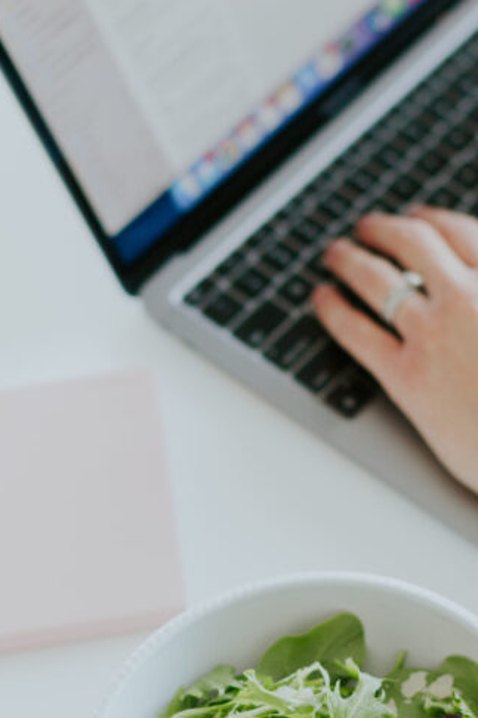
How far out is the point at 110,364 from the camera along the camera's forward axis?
2.88 feet

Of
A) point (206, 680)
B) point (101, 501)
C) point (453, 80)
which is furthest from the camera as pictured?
point (453, 80)

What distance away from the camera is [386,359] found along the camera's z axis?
830 millimetres

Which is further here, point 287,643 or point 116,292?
point 116,292

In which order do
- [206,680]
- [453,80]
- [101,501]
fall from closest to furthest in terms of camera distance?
[206,680] < [101,501] < [453,80]

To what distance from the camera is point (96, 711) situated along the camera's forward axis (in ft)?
2.28

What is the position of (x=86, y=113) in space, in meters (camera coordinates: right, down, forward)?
(-0.08, -0.13, 0.83)

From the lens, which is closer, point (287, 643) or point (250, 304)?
point (287, 643)

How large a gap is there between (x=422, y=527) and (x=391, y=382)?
83mm

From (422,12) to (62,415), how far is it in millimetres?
364

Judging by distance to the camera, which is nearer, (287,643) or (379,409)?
(287,643)

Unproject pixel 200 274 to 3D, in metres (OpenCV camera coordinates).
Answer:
(-0.02, -0.05, 0.89)

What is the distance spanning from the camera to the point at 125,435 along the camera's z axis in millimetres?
831

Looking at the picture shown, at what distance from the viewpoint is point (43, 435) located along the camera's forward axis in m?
0.83

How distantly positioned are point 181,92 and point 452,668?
1.23 feet

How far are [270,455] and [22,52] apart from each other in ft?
0.80

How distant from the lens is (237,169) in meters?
0.91

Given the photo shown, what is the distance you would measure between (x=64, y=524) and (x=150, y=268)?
0.55ft

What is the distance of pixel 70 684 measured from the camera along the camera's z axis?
74cm

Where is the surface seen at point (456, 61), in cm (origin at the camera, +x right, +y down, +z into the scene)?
(14, -19, 100)

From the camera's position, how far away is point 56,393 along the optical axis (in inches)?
33.5

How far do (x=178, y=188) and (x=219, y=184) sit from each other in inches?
1.2

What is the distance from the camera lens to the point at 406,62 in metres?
1.00
